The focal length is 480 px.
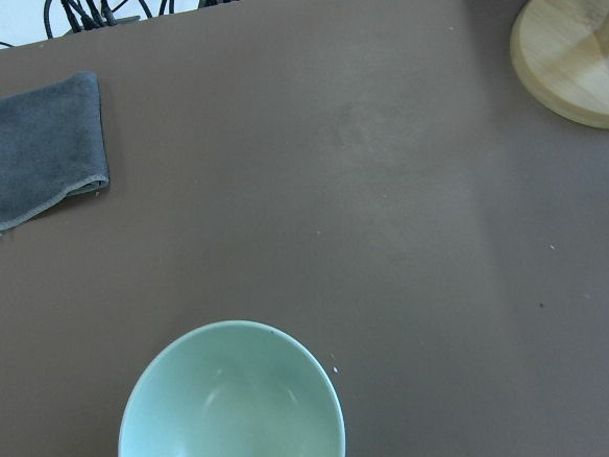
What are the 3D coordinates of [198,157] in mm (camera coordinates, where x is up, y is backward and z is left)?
(61, -415, 91)

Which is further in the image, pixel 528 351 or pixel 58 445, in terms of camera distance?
pixel 58 445

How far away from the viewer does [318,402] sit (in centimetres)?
30.7

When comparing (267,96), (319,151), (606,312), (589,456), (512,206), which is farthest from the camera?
(267,96)

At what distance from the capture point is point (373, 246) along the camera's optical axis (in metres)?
0.365

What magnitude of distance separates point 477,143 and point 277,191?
0.163 m

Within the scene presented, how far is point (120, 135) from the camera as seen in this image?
1.425 feet

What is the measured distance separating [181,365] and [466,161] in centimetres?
26.0

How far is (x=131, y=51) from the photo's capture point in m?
0.467

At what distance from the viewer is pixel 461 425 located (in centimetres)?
31.4

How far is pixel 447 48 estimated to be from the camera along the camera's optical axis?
0.418 meters

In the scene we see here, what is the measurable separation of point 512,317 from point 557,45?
0.225m

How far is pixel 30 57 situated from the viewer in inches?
19.01

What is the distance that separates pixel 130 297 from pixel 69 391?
0.081 m

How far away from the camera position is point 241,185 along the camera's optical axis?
0.400 metres

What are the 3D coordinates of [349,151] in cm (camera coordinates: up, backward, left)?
(6.3, -39.6, -3.7)

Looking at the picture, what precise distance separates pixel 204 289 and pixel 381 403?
15.4 centimetres

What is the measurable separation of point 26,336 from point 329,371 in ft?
0.789

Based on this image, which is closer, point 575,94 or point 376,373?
point 376,373

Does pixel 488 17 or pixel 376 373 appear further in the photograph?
pixel 488 17

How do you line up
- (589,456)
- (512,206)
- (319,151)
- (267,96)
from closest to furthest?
1. (589,456)
2. (512,206)
3. (319,151)
4. (267,96)

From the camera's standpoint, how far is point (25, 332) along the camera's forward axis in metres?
0.380

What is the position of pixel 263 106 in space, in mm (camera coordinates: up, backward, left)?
(107, -423, 36)
